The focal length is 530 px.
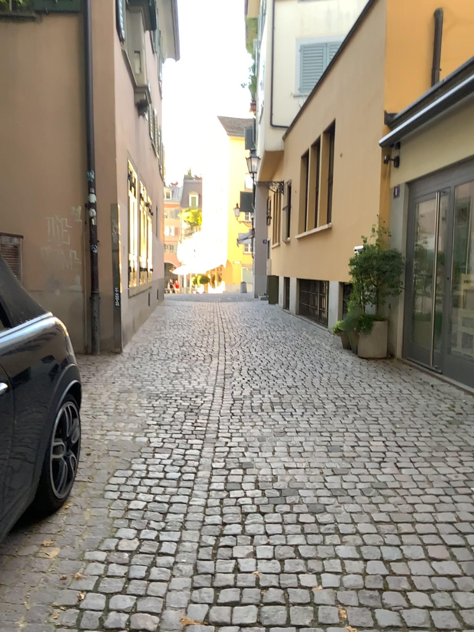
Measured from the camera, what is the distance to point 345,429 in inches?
161

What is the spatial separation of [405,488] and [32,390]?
209 centimetres

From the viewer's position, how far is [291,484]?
122 inches

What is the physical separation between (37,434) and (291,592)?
4.04 ft

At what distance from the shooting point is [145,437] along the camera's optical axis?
12.9ft

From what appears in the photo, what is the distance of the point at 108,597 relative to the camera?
206 cm

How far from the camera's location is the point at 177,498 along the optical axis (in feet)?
9.59

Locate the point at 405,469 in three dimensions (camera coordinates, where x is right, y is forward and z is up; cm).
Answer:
(105, 327, -100)

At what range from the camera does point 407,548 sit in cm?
237

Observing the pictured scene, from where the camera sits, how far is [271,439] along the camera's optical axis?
3916mm

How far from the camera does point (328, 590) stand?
211cm

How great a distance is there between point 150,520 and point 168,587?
1.81 ft

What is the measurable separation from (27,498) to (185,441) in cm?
183

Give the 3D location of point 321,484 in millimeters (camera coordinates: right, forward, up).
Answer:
(499, 3084, -1026)

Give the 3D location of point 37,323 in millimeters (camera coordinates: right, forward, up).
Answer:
(-890, 2348, -64)

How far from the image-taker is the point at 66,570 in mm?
2217
